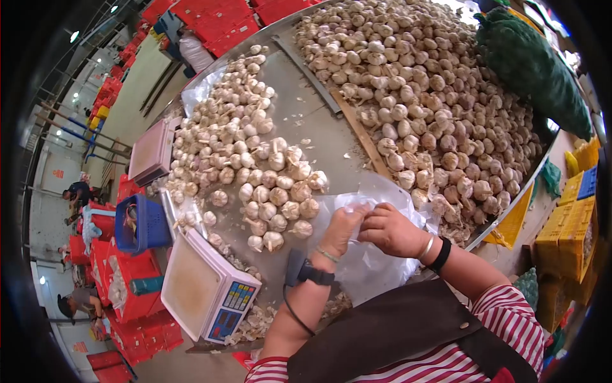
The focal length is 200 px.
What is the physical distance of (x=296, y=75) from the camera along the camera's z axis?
2.120 ft

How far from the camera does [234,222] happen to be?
1.991ft

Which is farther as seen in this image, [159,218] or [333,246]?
[159,218]

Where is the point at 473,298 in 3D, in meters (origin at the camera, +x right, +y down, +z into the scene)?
(0.317, 0.207, 0.243)

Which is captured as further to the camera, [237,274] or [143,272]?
[143,272]

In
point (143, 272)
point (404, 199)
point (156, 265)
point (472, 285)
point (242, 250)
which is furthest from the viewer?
point (156, 265)

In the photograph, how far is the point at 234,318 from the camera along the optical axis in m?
0.505

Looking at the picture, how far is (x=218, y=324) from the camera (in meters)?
0.478

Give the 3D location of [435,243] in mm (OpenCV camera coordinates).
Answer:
(228, 94, 302)

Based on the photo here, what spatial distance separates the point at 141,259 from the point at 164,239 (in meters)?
0.556

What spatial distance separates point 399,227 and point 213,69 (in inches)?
41.34

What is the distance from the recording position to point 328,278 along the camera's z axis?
339 millimetres

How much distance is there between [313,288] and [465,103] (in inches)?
26.56

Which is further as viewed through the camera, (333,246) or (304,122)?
(304,122)

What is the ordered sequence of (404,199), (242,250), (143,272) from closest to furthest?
(404,199)
(242,250)
(143,272)

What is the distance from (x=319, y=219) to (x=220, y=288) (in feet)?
1.147

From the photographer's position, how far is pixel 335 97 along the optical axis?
57.3cm

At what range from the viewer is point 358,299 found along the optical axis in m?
0.455

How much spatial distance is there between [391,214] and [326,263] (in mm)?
147

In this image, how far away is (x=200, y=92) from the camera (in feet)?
2.352

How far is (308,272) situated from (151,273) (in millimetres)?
1153

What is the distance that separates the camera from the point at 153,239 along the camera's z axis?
0.570 m

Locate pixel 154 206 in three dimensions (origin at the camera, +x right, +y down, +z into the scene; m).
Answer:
(-0.642, 0.054, 0.598)
